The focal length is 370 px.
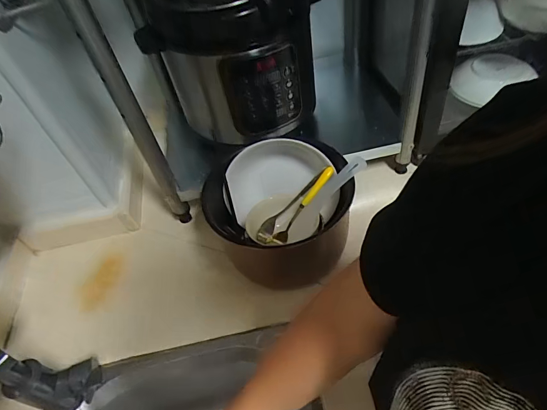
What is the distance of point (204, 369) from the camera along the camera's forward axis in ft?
2.049

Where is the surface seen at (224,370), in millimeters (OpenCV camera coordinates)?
(-80, 276, 631)

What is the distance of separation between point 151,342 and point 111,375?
4.86 inches

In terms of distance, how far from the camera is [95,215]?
767 millimetres

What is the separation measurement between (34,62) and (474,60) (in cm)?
91.3

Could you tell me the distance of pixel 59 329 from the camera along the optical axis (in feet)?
2.280

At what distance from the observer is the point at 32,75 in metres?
0.596

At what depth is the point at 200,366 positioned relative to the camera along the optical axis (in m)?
0.617

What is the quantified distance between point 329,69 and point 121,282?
0.781m

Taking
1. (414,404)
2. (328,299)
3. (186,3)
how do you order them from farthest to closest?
(186,3), (328,299), (414,404)

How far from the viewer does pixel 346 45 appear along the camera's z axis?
88.2 cm

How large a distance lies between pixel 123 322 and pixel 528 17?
3.510 ft

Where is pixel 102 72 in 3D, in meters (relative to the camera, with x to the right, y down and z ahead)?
(-0.232, -0.181, 0.533)

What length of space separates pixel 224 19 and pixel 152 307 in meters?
0.528

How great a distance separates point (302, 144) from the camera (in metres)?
0.615

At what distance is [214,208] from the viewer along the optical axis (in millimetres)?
654

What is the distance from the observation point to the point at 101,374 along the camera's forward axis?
23.47 inches

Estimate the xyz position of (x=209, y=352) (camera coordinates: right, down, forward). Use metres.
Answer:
(-0.100, 0.233, 0.602)

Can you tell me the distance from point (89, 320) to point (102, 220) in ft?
0.632

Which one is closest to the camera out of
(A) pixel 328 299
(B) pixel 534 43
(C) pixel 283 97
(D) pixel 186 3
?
(A) pixel 328 299

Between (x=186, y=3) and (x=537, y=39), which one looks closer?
(x=186, y=3)

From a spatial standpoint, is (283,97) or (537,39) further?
(537,39)
